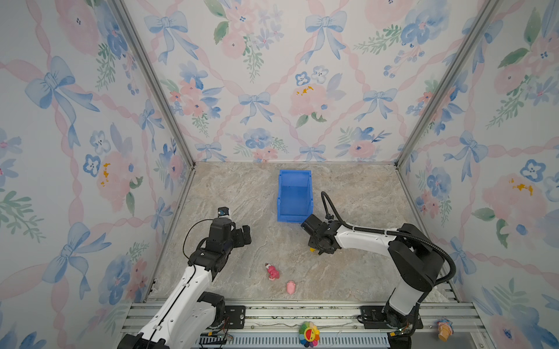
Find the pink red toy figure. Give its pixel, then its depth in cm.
(273, 274), 81.9 cm
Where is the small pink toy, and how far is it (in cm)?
(291, 286), 80.5 cm
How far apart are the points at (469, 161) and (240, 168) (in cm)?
100.4
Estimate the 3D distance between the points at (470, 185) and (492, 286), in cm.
33.6
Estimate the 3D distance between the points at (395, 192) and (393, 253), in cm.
70.9
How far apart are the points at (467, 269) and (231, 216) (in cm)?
96.0
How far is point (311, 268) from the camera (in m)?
0.869
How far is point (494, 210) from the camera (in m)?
0.698
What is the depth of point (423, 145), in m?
1.063
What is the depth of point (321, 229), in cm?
72.8
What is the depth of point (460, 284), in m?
0.837
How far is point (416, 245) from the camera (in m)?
0.525
